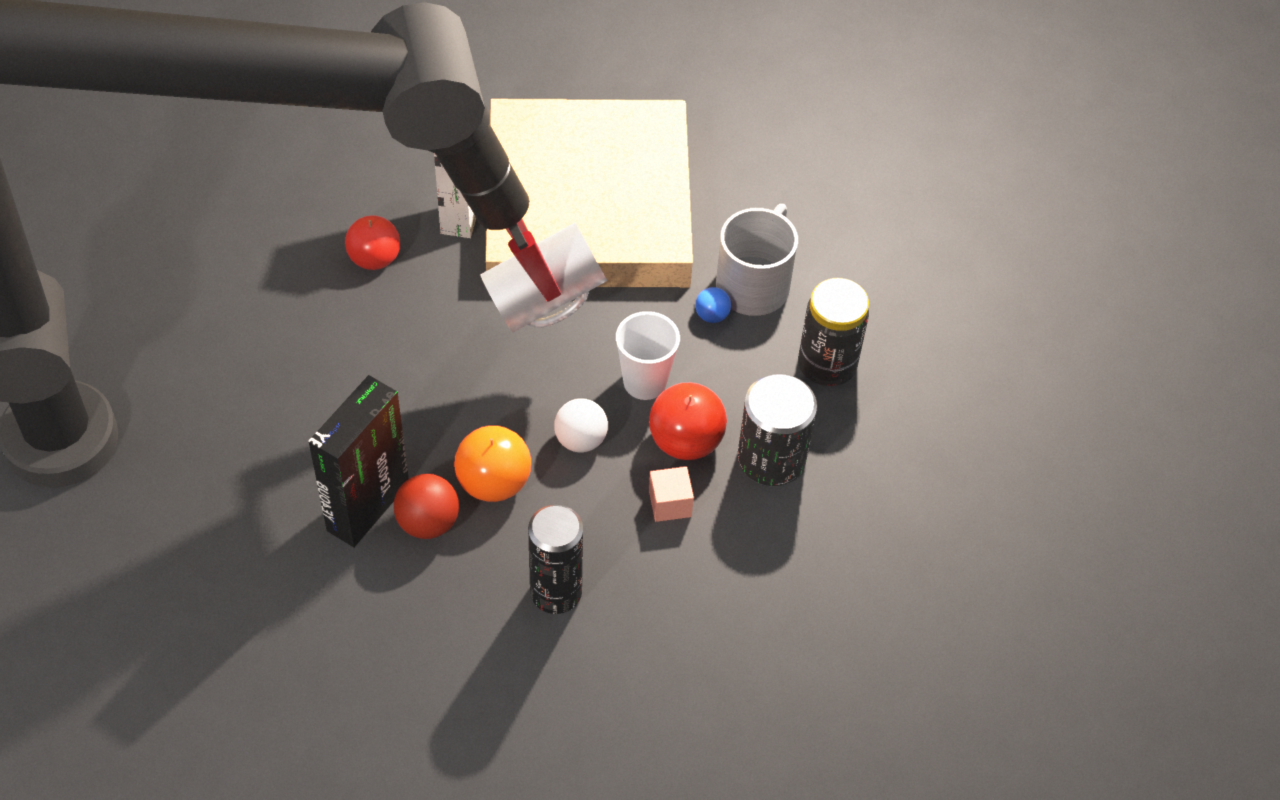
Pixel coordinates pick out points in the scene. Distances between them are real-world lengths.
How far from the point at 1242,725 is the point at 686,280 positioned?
762 millimetres

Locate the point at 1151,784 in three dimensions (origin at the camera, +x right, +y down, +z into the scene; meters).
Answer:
(0.496, 0.373, 1.824)

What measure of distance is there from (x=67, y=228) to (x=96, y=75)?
2.125ft

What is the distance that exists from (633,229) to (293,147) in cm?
43.5

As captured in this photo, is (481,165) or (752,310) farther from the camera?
(752,310)

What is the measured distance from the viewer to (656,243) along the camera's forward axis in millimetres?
2125

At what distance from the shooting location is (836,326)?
1985mm

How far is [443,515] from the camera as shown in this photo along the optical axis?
6.262 ft

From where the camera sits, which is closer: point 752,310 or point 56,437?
point 56,437

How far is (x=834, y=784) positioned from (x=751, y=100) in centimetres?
89.6

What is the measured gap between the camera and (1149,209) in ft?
7.344

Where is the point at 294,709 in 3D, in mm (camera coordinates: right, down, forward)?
(-337, 302, 1838)

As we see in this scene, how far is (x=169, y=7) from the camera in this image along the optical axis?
7.784ft

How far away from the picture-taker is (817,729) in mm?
1844

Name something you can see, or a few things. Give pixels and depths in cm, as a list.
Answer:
- cup (646, 353): 206.6 cm

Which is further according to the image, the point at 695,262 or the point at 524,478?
the point at 695,262

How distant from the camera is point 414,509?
1902 millimetres

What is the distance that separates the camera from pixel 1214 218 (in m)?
2.234
